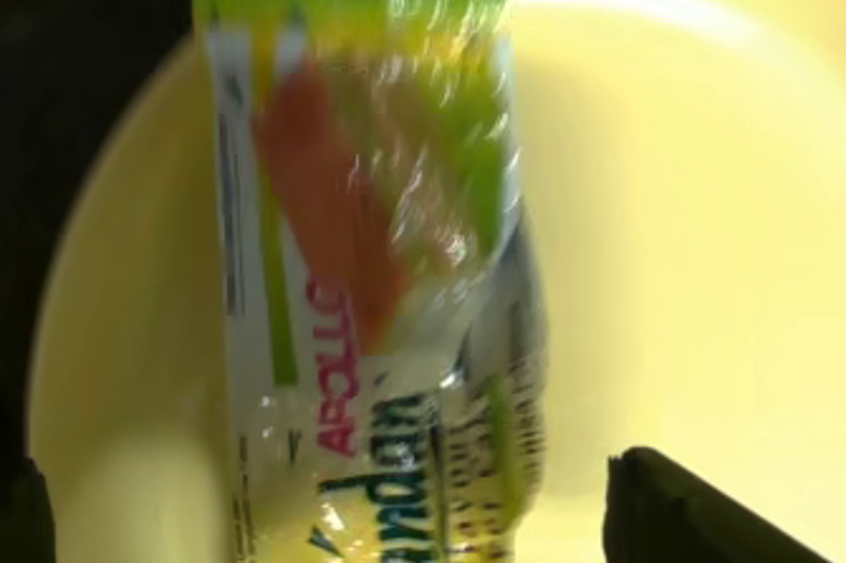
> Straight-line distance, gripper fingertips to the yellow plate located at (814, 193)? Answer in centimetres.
11.8
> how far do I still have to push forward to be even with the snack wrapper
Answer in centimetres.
4.7
